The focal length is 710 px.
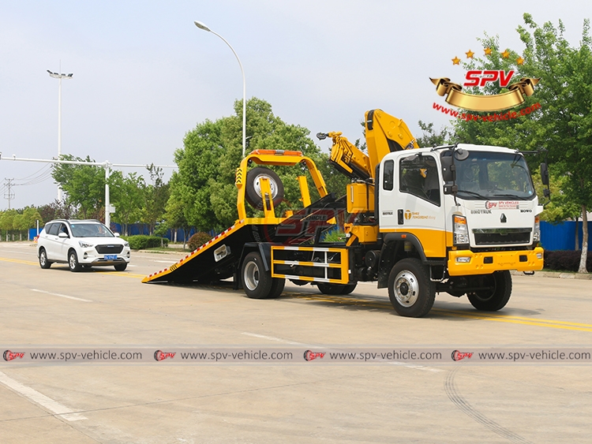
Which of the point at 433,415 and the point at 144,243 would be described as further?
the point at 144,243

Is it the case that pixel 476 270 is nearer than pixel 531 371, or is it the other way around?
pixel 531 371

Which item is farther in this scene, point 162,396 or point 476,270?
point 476,270

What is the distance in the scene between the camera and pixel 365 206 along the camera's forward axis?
1305 cm

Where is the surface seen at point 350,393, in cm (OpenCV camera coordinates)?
(51, 160, 661)

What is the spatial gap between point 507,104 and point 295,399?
22.1 m

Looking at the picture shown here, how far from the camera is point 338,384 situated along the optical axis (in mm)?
7004

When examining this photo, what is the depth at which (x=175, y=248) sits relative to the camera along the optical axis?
51.4 m

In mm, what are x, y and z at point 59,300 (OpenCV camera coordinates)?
(-4899, 1636, 14773)

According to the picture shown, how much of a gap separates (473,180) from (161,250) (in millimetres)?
35608

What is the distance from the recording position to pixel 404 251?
12.2 meters

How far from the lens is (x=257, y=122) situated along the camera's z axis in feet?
137

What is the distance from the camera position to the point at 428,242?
11.4 meters

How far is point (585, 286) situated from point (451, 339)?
418 inches

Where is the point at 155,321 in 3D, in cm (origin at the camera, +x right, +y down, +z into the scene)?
(-228, 161, 1152)

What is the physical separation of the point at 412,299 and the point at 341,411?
5.81 metres

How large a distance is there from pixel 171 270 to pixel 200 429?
41.8 feet

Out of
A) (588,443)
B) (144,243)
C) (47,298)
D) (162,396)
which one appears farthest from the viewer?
(144,243)

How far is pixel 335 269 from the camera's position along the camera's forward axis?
43.6 ft

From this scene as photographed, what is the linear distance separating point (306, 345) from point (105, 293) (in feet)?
28.1

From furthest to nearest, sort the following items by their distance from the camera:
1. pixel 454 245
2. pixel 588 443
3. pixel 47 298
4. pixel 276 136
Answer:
pixel 276 136 → pixel 47 298 → pixel 454 245 → pixel 588 443

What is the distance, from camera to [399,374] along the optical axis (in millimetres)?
7430

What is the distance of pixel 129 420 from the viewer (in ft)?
18.7
